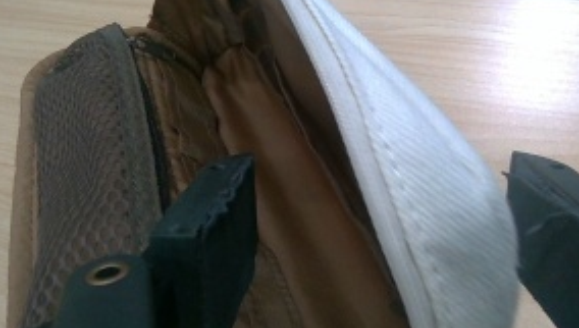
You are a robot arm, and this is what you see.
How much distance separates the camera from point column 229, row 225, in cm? It's about 8.2 cm away.
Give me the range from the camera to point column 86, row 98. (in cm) Roughly 17.8 cm.
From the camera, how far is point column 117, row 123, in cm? The camera is 16.1 cm from point column 117, row 123.
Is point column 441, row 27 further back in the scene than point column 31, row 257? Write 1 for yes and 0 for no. 1
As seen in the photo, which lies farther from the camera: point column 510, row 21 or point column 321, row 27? It would be point column 510, row 21.
